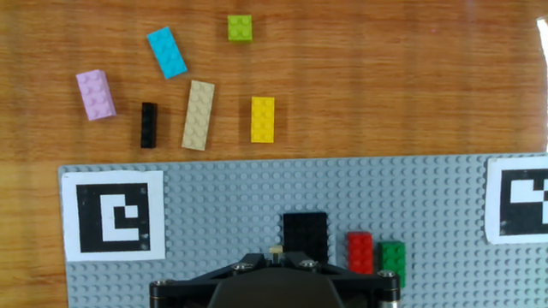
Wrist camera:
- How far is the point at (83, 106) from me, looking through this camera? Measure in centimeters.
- 27.5 centimeters
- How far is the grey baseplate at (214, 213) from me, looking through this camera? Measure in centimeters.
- 28.4 centimeters
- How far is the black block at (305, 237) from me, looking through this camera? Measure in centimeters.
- 28.1 centimeters
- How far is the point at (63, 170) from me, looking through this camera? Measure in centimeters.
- 27.7 centimeters
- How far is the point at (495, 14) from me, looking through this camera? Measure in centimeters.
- 27.9 centimeters
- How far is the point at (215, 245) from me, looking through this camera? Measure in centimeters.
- 28.7 centimeters
